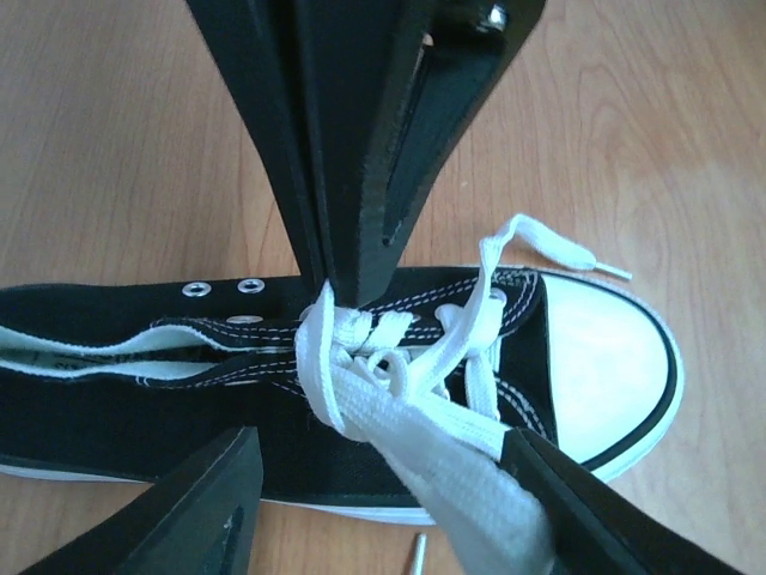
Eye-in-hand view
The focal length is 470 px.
Taken left-right from the claw, the sneaker @ column 145, row 347 is located 6.8cm to the left.
Along the gripper's pointing direction, the sneaker @ column 145, row 347 lies ahead of the fingertips by 4.2cm.
